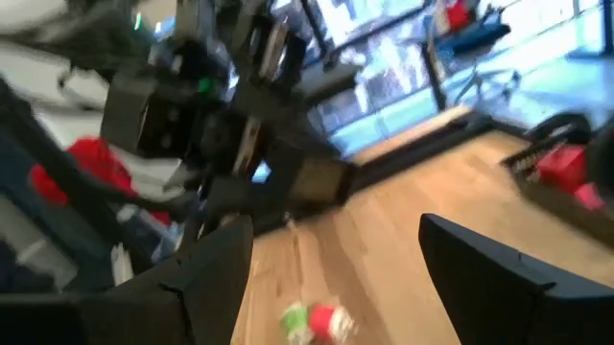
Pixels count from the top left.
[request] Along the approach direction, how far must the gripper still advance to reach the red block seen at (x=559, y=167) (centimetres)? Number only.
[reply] 22.3
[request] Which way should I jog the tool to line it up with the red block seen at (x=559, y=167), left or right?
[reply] right
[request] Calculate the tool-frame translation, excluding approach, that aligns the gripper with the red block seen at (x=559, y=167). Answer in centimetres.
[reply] right: 26.1, then down: 5.8
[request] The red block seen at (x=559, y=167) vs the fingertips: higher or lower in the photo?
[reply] higher
